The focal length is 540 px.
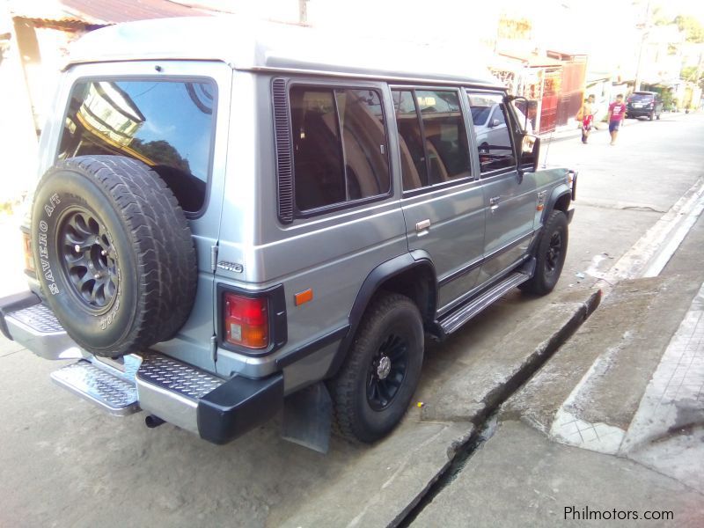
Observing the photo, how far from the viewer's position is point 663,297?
4605mm

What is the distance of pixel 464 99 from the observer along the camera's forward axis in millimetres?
3615

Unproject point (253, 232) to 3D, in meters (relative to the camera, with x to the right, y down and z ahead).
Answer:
(-0.39, -0.12, 2.14)

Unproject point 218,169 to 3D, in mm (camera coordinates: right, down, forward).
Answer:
(-546, -388, 2221)

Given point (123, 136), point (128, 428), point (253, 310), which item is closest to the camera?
point (253, 310)

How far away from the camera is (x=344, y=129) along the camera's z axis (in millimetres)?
2605

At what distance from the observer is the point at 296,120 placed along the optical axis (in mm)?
2348

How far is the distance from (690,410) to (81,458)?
3227 mm

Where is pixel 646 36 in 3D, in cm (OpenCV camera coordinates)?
(1768, -1366, 3256)

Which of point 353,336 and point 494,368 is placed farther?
point 494,368

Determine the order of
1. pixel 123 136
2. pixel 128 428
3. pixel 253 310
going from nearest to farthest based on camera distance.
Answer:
pixel 253 310, pixel 123 136, pixel 128 428

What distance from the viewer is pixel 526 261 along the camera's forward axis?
493 centimetres

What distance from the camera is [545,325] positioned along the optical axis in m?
4.46

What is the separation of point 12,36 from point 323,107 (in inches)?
282

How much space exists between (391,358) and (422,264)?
1.91 ft

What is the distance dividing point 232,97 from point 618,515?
2.31 m

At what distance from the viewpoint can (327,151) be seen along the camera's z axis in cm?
251

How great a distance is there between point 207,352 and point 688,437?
2297 mm

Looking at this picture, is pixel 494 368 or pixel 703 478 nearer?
pixel 703 478

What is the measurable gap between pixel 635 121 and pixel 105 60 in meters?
36.8

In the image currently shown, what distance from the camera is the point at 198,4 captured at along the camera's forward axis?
33.7ft

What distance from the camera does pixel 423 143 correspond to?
321cm
